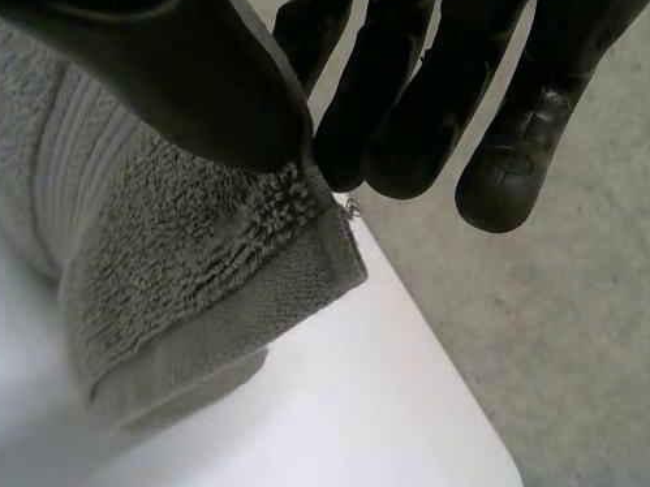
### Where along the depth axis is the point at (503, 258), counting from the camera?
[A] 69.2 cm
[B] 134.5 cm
A

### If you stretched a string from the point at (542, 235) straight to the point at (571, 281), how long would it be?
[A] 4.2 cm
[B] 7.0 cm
B

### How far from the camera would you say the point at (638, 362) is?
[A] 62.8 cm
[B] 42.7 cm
A

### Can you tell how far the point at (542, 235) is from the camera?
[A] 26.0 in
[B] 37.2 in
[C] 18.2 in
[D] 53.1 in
A

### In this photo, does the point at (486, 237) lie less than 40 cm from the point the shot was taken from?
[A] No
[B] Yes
A

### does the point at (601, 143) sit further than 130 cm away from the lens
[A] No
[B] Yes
A

